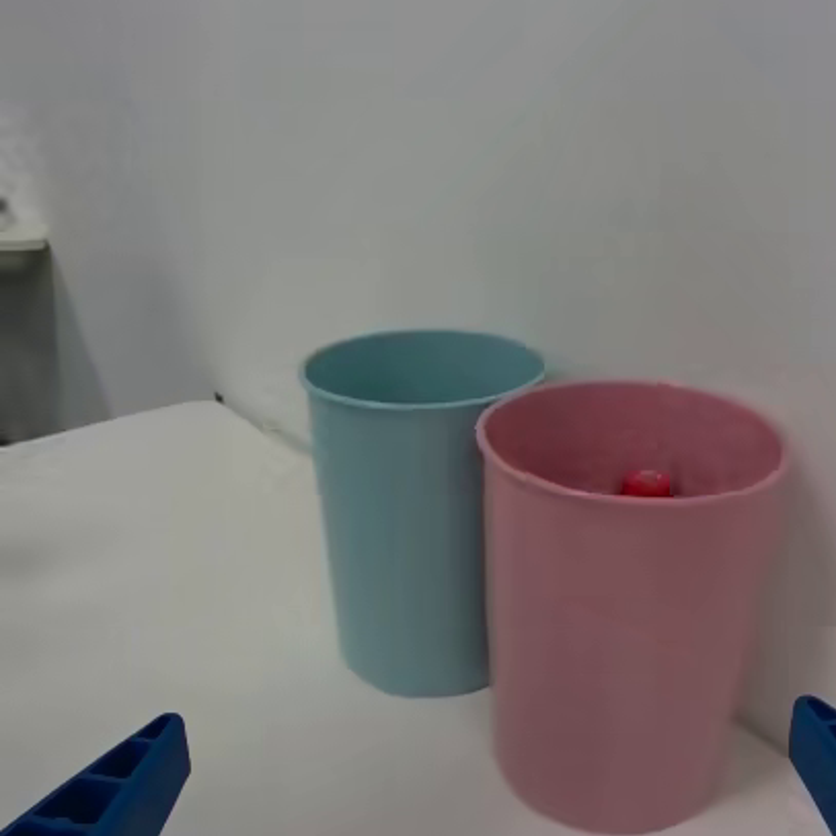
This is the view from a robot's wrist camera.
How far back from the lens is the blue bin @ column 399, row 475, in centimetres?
The depth is 48.6 cm.

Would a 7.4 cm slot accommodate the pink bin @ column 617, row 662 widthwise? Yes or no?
no

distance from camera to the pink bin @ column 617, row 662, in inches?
16.1 in from the camera.

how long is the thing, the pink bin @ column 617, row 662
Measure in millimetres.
Roughly 265 mm at its longest.

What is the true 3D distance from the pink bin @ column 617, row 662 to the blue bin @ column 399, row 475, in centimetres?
Approximately 17.1 cm.

